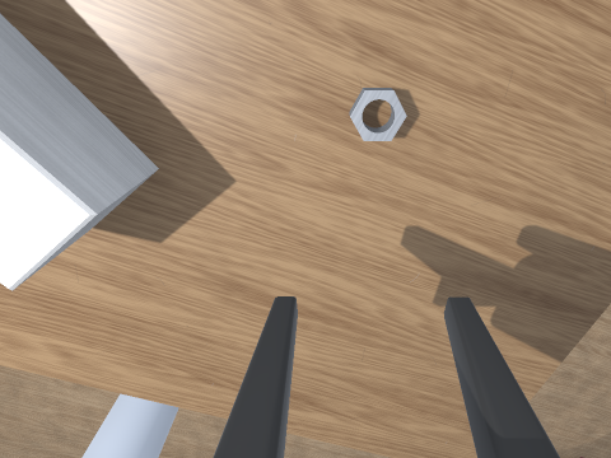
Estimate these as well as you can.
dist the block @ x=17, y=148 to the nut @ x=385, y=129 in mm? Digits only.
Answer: 122
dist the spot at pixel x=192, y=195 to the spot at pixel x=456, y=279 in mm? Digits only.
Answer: 134
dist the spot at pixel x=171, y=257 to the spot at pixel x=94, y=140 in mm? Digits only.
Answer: 65
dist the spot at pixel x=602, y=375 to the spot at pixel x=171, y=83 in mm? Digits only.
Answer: 1598
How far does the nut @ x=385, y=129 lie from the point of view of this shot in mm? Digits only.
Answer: 155
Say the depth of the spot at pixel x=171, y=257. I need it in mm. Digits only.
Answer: 196
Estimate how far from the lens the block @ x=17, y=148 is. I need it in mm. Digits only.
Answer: 122
